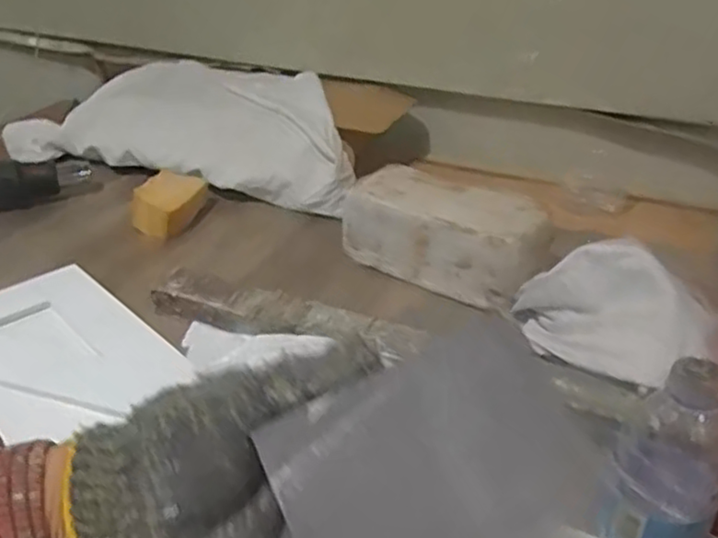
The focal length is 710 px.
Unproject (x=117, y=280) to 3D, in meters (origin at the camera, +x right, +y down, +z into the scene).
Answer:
(-0.315, 0.016, 0.889)

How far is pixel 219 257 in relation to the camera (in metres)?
0.936

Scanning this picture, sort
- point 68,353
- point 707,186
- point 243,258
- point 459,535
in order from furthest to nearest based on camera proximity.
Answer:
point 707,186, point 243,258, point 68,353, point 459,535

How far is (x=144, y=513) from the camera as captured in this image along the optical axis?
24.6cm

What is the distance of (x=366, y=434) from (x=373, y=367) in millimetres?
23

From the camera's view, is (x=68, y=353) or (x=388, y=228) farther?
(x=388, y=228)

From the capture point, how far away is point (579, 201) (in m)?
1.084

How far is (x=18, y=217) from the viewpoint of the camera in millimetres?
1010

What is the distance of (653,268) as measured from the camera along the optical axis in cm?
72.4

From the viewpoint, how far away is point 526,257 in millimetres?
803

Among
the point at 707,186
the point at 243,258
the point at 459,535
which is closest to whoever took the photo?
the point at 459,535

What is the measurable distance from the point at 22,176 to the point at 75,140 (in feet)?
0.649

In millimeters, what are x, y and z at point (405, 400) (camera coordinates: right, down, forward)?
(15, 44, 240)

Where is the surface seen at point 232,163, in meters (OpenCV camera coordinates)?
(-0.197, -0.164, 1.082)

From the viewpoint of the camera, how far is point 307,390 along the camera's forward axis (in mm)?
242

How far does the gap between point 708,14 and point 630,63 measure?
0.115 meters

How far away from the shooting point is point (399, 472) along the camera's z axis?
234 millimetres

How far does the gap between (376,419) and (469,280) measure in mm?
591

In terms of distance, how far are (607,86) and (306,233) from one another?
53.1cm

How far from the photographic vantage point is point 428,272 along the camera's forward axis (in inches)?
33.82

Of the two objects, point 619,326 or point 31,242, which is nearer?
point 619,326

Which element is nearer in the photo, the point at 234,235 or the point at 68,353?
the point at 68,353

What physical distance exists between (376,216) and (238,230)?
0.235 m
